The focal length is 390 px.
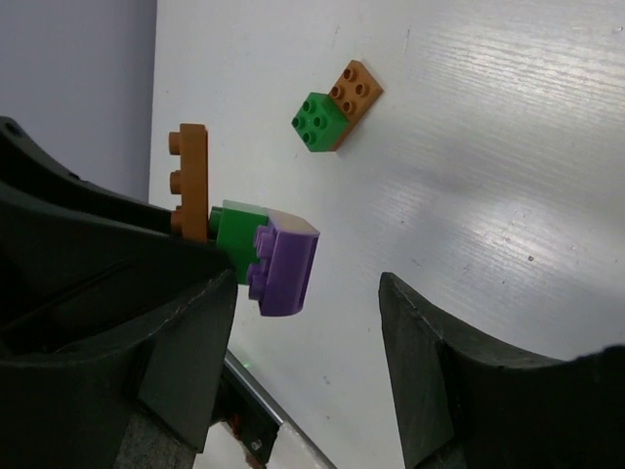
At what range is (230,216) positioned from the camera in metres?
0.153

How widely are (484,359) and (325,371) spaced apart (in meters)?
0.315

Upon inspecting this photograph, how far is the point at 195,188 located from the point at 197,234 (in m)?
0.018

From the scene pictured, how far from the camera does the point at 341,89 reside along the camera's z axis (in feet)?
0.917

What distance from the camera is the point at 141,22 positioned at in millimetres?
501

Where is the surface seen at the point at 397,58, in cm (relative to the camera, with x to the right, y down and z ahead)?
(5.2, -11.7, 25.6)

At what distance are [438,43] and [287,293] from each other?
0.187m

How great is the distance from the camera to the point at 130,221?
0.577ft

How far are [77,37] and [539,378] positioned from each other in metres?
0.588

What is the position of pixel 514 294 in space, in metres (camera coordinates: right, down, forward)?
(0.117, 0.038, 0.229)

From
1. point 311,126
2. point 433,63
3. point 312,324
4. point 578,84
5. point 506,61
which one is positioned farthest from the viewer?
point 312,324

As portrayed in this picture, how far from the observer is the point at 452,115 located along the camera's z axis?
23.7cm

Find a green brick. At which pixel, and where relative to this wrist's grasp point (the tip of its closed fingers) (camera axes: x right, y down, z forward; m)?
(234,239), offset (-0.029, -0.015, 0.004)

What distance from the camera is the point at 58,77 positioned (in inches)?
18.45

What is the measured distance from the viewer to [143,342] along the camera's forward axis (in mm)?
78

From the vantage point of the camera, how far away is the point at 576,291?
8.10 inches

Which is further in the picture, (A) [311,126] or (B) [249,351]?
(B) [249,351]

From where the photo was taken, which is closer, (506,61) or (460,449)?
(460,449)
